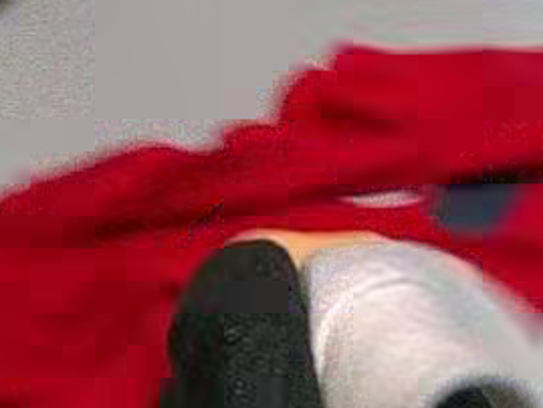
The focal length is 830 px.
Q1. What's the camera depth reading for the surface at (208, 241)? Report lengths in centimeters. Reply in plain English.
A1. It's about 28.4 cm away.

Q2. Give me the depth of the surface at (535, 154). Report lengths in centimeters. Reply in plain English.
A2. Its depth is about 27.2 cm.

Q3. What distance separates the surface at (251, 85) from the camera? Report lengths in centimeters. Reply in plain English.
A3. Around 39.1 cm.

Q4. What's the camera's distance to the surface at (241, 144)? Report lengths in centimeters. Reply in plain English.
A4. 33.5 cm or so.

Q5. How far away from the viewer does the surface at (354, 23) sit? Report lengths in centimeters. Reply in plain English.
A5. Somewhere near 39.1 cm.

